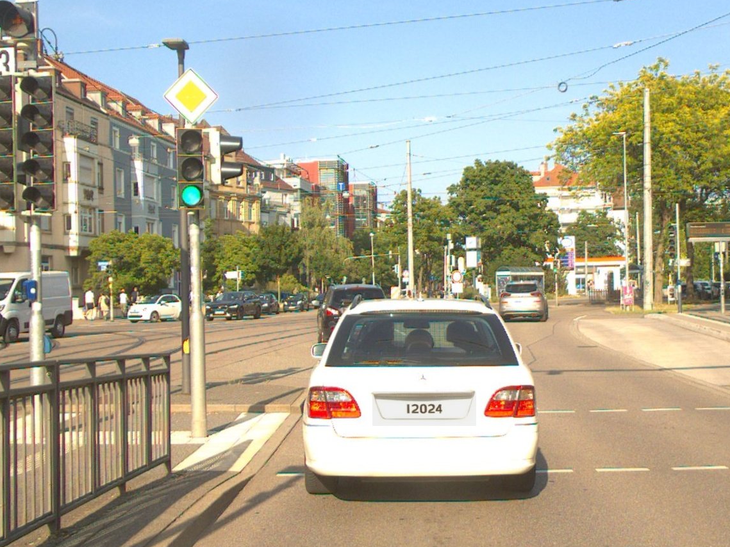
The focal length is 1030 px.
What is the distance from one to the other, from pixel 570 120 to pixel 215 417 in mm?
49643

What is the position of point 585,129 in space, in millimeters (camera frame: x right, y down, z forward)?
(12433, -7765, 57795)

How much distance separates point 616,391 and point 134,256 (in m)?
57.9

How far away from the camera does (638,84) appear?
57.7 m

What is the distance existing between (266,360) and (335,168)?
21013 mm

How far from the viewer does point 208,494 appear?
7661 millimetres

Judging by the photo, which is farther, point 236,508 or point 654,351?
point 654,351

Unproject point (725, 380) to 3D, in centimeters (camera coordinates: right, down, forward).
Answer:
(579, 163, 1626)

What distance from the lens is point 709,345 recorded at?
23.1 meters

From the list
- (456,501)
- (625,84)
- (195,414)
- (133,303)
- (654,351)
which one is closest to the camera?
(456,501)

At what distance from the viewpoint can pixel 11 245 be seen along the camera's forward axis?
64239mm

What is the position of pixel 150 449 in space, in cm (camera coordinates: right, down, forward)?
(-164, 129, 810)

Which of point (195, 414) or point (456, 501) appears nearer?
point (456, 501)

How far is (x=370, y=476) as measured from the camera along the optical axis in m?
6.81

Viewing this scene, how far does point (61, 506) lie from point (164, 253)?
6540cm

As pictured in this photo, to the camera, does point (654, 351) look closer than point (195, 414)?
No

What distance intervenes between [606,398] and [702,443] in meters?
4.23

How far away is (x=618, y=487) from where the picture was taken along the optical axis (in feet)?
26.4

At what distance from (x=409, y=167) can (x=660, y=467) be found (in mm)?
64522

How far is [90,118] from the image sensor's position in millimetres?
76049

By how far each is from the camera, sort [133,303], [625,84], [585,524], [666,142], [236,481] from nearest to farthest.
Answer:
[585,524] < [236,481] < [666,142] < [625,84] < [133,303]

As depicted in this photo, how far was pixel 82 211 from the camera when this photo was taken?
71851 millimetres

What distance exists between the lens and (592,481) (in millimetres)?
8453
